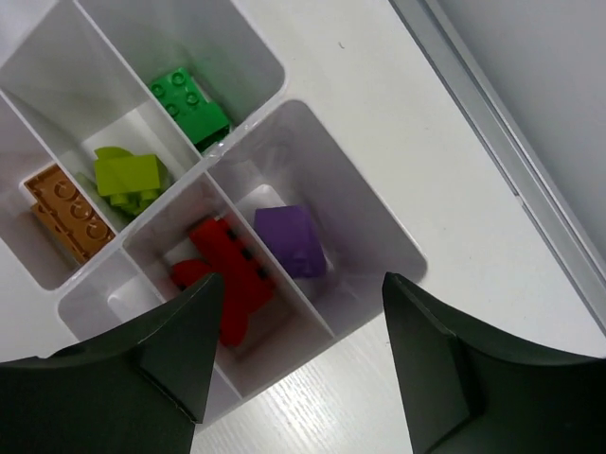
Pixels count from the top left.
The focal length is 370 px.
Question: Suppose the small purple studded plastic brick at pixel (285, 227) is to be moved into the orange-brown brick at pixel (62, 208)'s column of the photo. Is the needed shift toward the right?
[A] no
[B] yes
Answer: A

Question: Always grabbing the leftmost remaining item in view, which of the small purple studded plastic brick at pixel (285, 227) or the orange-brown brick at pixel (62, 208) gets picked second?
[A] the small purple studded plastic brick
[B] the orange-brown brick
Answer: A

